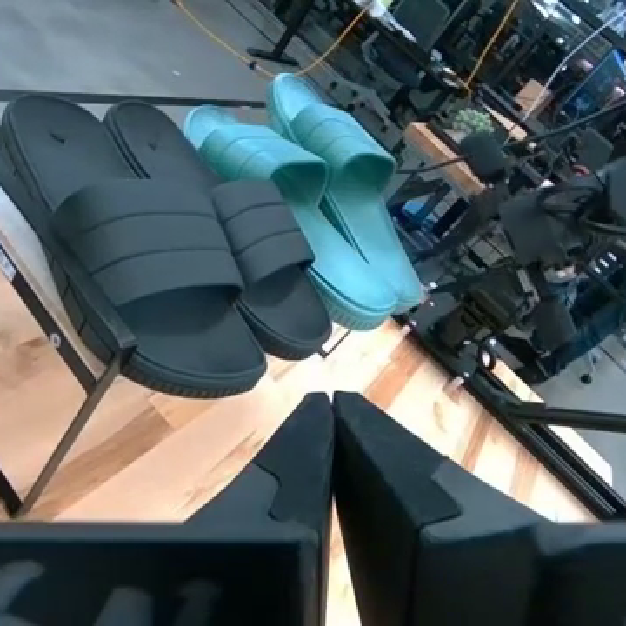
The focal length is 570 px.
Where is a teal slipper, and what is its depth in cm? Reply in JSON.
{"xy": [247, 153], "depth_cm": 43.8}
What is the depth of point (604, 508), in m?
0.806
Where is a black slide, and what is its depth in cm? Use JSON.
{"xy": [131, 233], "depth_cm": 29.0}
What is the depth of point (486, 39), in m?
3.836
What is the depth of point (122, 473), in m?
0.428
